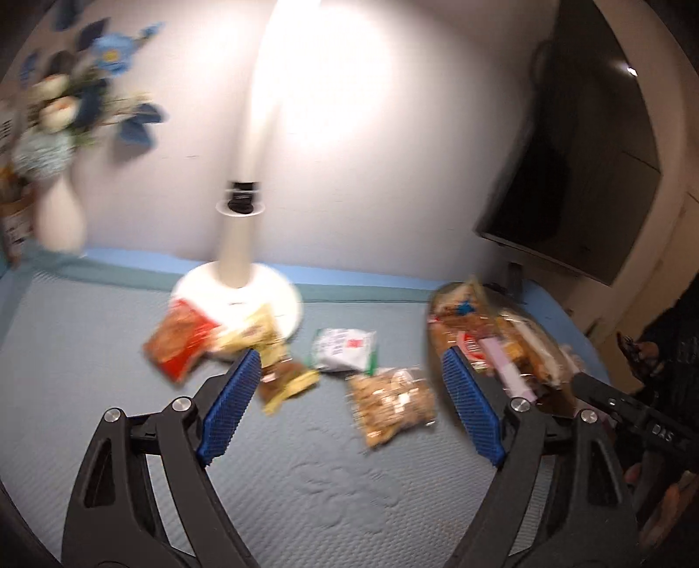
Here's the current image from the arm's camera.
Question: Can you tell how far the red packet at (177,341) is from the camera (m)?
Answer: 0.200

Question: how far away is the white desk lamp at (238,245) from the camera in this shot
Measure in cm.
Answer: 28.6

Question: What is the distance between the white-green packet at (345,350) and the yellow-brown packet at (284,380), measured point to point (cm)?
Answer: 7.2

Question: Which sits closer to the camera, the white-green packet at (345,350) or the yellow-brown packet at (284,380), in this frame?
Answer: yellow-brown packet

